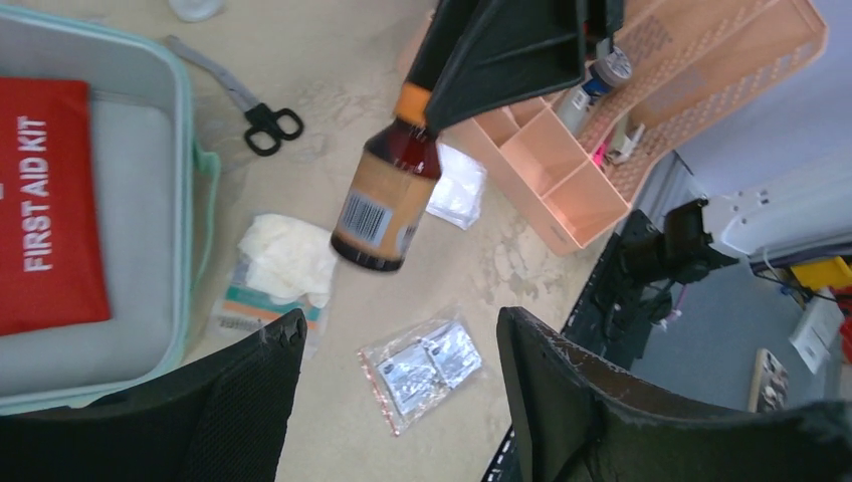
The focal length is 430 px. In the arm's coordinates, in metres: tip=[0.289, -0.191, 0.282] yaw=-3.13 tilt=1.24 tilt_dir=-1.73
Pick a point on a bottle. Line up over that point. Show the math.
Bottle: at (398, 175)
Where the gripper would land: (278, 373)
Offset right in the picture ≈ 0.012 m
Offset up in the picture ≈ 0.081 m
Picture right, in the arm's axes = (cos(yaw), sin(yaw)) = (cos(-3.13), sin(-3.13)) = (-1.000, -0.012)
Picture up, in the arm's axes = (-sin(yaw), cos(yaw)) = (0.012, -1.000)
Move = offset right × picture right + offset up × picture up = 0.012 × (-1.000, -0.012) + 0.081 × (0.012, -1.000) = (-0.011, -0.081) m
New position = tip + move = (0.289, -0.191) + (-0.011, -0.081) = (0.278, -0.272) m
Length of the move = √((-0.011)² + (-0.081)²) = 0.082 m
Already lined up (within 0.02 m)? 0.082 ≥ 0.02, so no
